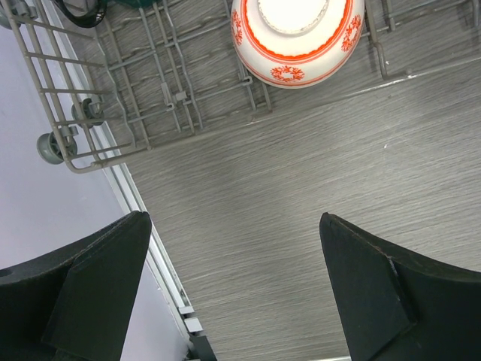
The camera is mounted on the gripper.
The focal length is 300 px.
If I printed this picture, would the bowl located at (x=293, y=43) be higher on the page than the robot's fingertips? Yes.
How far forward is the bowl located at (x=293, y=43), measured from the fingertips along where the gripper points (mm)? Something like 135 mm.
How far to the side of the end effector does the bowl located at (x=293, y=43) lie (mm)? Probably 43 mm right.
